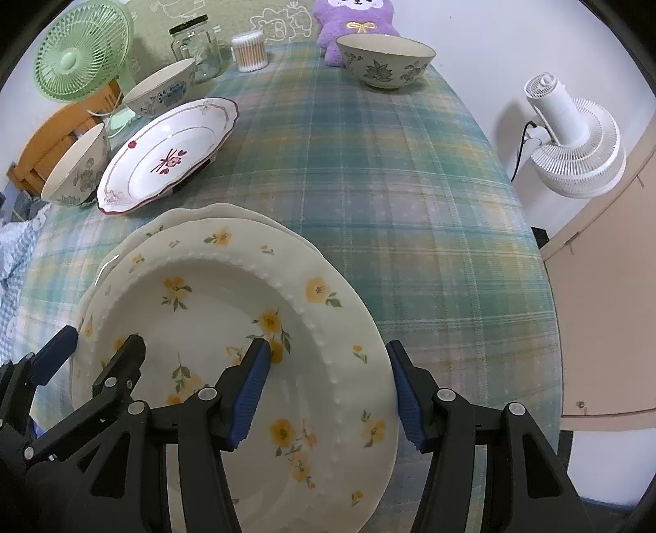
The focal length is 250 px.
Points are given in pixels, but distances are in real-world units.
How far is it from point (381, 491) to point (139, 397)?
142mm

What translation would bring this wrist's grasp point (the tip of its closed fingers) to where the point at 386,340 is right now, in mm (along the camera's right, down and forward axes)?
(35, -1, 16)

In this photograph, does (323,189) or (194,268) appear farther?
(323,189)

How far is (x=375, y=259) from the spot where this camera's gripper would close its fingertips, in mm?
69

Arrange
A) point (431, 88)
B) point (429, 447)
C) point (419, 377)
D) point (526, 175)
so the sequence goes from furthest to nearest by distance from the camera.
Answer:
point (526, 175) > point (431, 88) > point (419, 377) > point (429, 447)

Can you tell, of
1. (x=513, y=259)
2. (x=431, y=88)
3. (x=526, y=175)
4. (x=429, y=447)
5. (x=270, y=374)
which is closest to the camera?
(x=429, y=447)

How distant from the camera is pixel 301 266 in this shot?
0.12 metres

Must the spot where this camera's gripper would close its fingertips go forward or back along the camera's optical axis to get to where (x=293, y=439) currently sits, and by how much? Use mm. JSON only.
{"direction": "back", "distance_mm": 26}

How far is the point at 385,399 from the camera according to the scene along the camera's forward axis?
0.09 m

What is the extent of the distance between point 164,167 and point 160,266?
0.16 meters

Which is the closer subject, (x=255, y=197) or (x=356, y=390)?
(x=356, y=390)

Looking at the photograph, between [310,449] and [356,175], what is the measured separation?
19.3 centimetres

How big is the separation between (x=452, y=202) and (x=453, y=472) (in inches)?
7.52

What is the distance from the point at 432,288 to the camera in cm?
15.5

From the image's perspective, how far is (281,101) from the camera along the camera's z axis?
251mm

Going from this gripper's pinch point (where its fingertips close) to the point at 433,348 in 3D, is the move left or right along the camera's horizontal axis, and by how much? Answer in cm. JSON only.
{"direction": "right", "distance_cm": 6.4}

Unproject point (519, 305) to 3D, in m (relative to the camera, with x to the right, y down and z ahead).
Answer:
(0.143, 0.018, 0.146)

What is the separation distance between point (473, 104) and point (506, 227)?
530 millimetres

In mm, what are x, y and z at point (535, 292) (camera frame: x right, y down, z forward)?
(165, 9, 149)

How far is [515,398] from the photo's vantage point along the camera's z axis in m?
0.12

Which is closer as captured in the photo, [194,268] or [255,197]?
[194,268]

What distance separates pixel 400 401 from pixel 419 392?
12mm

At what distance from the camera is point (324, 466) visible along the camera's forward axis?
0.285 ft

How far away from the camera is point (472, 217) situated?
0.17 metres

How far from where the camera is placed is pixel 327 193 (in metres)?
0.19

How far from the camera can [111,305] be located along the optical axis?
11.4 centimetres

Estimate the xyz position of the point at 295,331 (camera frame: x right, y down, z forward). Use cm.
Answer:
(-1.4, 2.3, 11.1)
